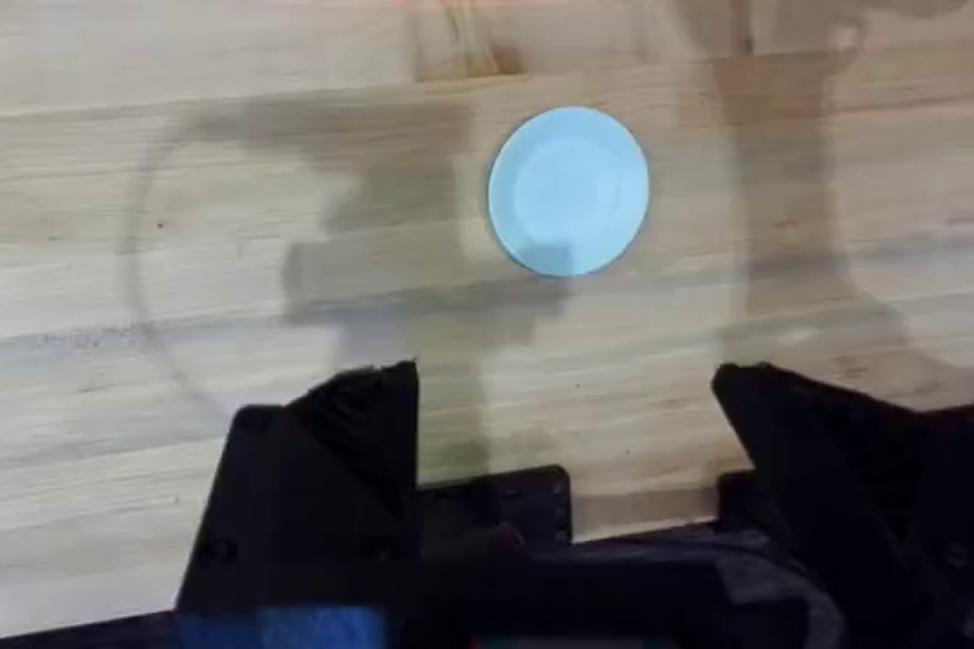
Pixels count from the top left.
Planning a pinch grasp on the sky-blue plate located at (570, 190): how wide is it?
116 millimetres

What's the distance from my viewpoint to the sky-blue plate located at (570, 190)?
458 millimetres

